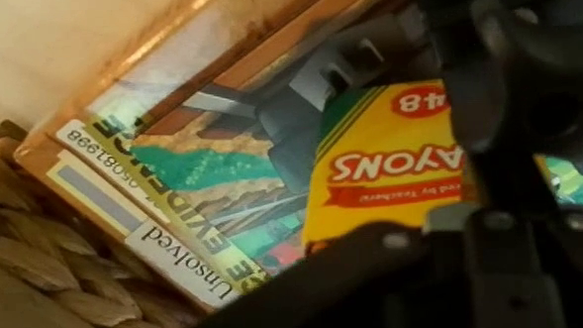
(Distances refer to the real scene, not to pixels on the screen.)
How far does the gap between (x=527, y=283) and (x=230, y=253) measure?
0.244 metres

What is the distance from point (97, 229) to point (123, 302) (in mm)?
39

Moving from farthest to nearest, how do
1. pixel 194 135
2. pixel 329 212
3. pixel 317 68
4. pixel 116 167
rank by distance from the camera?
pixel 116 167 > pixel 194 135 > pixel 317 68 > pixel 329 212

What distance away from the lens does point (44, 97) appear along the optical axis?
36.1 centimetres

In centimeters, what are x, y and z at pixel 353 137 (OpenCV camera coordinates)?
(2.1, -0.9, 24.5)

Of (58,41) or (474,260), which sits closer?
(474,260)

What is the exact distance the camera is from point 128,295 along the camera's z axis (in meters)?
0.349

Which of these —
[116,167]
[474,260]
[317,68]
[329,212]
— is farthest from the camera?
[116,167]

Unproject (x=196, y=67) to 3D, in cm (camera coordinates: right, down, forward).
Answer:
(-3.6, -3.7, 28.2)

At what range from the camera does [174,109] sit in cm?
29.0

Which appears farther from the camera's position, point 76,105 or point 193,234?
point 193,234

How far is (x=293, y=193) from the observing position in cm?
30.5

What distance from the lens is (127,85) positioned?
292 millimetres

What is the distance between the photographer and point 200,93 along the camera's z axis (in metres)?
0.284

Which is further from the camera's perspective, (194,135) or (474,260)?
(194,135)

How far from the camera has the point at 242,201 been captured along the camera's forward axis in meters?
0.311

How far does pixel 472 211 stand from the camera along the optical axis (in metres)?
0.131

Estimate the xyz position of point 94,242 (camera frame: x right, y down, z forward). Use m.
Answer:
(-0.092, 0.036, 0.355)

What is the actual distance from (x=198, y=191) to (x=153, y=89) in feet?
0.157

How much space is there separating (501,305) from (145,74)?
21.7 centimetres

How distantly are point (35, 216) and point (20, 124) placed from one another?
57 mm

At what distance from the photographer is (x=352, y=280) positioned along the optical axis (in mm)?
110

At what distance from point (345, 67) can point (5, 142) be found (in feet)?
0.578
